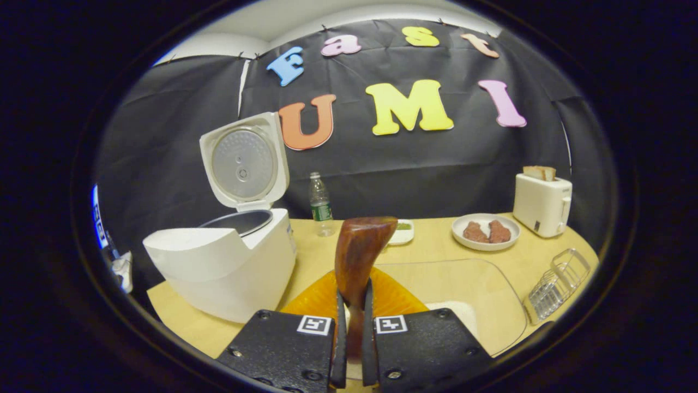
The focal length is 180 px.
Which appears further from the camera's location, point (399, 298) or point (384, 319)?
point (399, 298)

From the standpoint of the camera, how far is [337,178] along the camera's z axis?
2.709 ft

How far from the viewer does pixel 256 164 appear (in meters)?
0.41

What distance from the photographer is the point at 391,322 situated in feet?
0.20

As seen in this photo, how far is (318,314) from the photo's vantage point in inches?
2.95

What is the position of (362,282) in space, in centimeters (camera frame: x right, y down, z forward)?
(0.7, 5.7, 9.7)

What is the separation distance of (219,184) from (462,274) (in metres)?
0.66

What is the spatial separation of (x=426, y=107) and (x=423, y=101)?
38 millimetres

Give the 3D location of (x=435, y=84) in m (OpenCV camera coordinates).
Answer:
(0.414, -0.643, 0.599)

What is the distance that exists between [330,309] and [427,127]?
818 mm

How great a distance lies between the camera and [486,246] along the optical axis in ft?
1.03

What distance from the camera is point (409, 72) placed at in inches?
24.48

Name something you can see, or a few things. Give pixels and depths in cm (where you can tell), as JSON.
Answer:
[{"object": "brown wooden spoon", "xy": [360, 251], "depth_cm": 9.1}, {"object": "clear mat", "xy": [469, 289]}, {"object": "cooker", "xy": [229, 267]}, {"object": "wire chopstick holder", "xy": [559, 284]}, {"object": "toaster", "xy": [541, 199]}, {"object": "water bottle", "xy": [320, 204]}]

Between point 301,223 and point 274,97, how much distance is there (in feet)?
2.77

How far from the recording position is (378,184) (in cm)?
78.8

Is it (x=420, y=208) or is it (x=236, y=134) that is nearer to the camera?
(x=236, y=134)

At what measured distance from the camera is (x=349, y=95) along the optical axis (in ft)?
2.40

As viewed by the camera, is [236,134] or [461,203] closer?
[236,134]
